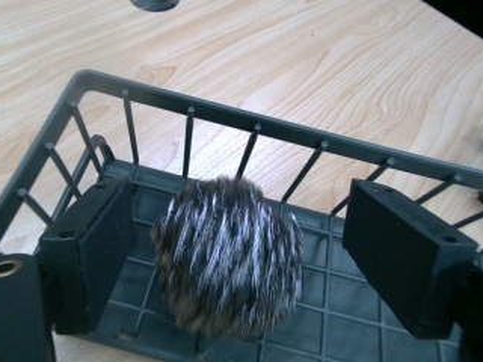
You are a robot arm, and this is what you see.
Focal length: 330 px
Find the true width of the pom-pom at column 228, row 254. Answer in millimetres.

53 mm

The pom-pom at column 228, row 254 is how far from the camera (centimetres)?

10.9 cm

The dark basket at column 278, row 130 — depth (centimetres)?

12.9 cm

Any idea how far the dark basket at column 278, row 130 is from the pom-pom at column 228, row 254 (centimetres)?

5.3 cm

